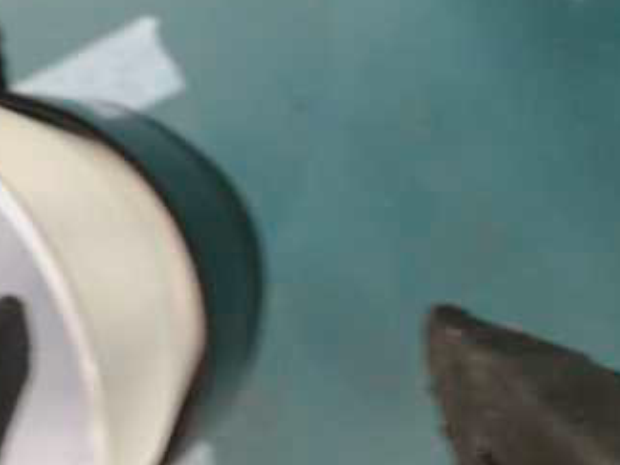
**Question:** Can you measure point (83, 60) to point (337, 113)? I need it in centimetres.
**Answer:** 6.1 centimetres

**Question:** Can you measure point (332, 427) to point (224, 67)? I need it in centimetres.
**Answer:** 8.7 centimetres

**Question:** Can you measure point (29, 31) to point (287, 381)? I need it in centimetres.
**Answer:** 10.2 centimetres

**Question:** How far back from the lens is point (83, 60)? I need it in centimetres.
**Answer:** It's 29.1 centimetres away.

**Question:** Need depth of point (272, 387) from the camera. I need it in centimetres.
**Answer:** Point (272, 387) sits about 29.2 centimetres away.

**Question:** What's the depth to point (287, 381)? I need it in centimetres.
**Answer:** I'd say 29.1 centimetres.

